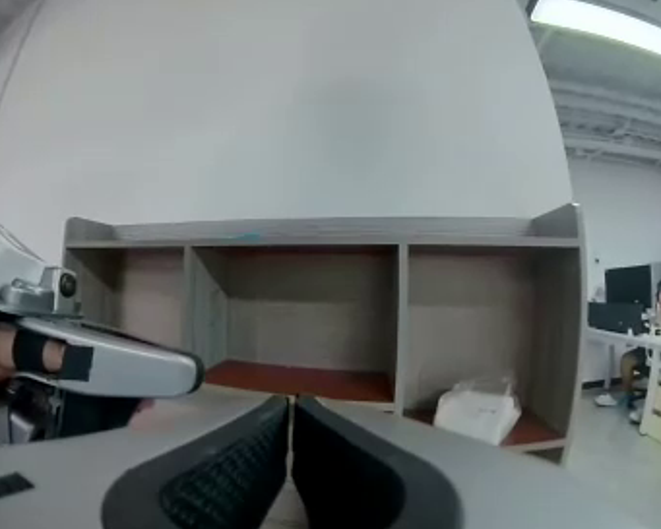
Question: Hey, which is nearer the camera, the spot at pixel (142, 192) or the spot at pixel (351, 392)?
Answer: the spot at pixel (351, 392)

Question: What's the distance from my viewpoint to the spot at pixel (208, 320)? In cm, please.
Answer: roughly 45.7cm

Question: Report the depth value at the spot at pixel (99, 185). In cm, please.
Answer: roughly 58.3cm

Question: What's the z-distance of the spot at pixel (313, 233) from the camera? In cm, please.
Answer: roughly 51.0cm

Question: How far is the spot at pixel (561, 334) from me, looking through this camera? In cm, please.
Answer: roughly 38.0cm

